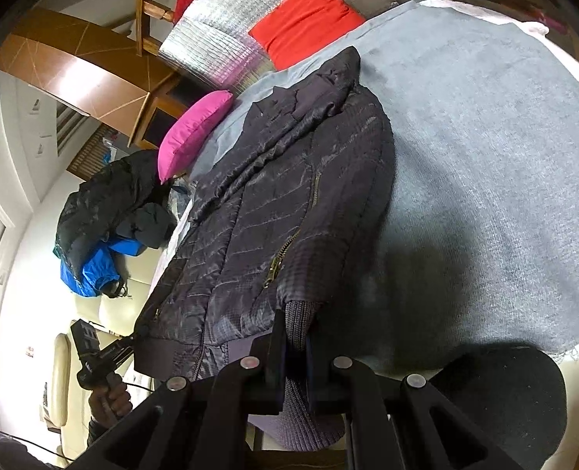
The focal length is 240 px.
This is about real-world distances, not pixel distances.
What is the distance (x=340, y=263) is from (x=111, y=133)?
464.3 cm

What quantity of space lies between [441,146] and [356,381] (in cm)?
19.3

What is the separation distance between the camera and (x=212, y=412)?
5.4cm

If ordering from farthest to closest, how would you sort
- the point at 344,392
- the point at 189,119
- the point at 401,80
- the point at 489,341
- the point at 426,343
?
the point at 189,119 → the point at 401,80 → the point at 426,343 → the point at 489,341 → the point at 344,392

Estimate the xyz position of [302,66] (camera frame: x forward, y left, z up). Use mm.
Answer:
(605, -38, 520)

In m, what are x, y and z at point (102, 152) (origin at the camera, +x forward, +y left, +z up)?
(3.186, 3.373, 1.580)

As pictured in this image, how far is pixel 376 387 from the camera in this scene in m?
0.063

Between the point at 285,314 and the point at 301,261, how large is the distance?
0.095ft

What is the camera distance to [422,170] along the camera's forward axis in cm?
17.3

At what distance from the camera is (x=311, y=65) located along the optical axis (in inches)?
22.08

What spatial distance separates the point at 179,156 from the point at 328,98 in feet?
2.077

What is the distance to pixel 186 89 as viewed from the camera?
989 millimetres

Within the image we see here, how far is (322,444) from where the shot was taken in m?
0.085

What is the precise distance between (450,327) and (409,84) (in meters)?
0.272

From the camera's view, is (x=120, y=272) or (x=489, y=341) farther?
(x=120, y=272)

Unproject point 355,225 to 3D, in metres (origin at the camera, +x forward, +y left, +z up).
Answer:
(0.149, -0.042, 0.006)

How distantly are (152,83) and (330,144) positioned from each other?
3.686ft

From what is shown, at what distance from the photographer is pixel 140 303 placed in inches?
31.29

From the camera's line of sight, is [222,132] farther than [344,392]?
Yes

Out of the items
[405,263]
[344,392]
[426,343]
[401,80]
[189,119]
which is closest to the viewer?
[344,392]

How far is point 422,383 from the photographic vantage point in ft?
0.202

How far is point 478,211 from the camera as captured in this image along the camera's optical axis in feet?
0.407

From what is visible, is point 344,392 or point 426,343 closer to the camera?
point 344,392
